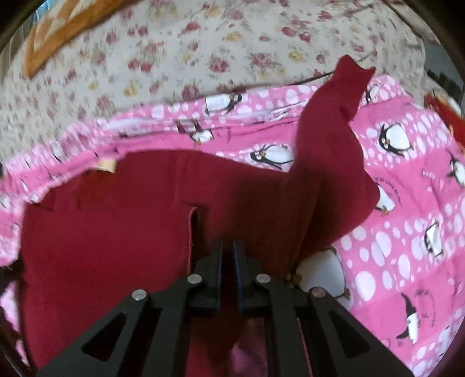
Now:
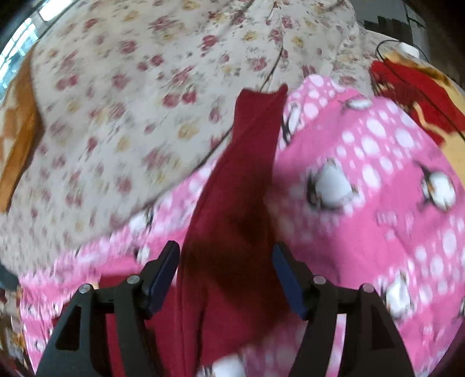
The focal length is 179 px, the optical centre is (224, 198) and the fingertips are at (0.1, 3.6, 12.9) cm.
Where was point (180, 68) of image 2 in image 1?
[300, 18]
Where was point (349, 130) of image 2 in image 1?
[410, 113]
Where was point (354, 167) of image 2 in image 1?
[412, 134]
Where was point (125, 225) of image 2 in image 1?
[198, 99]
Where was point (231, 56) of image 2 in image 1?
[340, 33]
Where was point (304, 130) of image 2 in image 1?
[377, 104]
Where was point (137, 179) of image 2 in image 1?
[236, 66]
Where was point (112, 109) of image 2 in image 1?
[229, 11]
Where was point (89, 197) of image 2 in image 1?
[163, 66]
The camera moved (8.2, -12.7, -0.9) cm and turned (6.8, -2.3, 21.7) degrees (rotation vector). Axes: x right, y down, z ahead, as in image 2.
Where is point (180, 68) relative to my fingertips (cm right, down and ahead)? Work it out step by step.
Match in image 1: (300, 18)
Lens distortion: too large to triangulate
Depth by eye ≈ 20.5 cm
Right of the camera ≈ -6.5 cm
Down from the camera ≈ -19.2 cm
Offset = (right, down, depth) - fingertips = (-6.5, -19.2, 20.5) - (0.1, 3.6, 12.9) = (-6.6, -22.8, 7.6) cm
Between the fingers? no
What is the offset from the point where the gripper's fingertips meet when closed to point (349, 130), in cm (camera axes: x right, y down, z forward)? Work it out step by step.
Match in image 1: (410, 113)
Lens distortion: too large to triangulate
Depth by eye ≈ 14.1 cm
Right of the camera ≈ 12.9 cm
Down from the camera ≈ -7.0 cm
Offset = (right, down, depth) - fingertips = (12.9, -7.0, 14.1) - (0.1, 3.6, 12.9) = (12.8, -10.6, 1.2) cm
Between the fingers? no
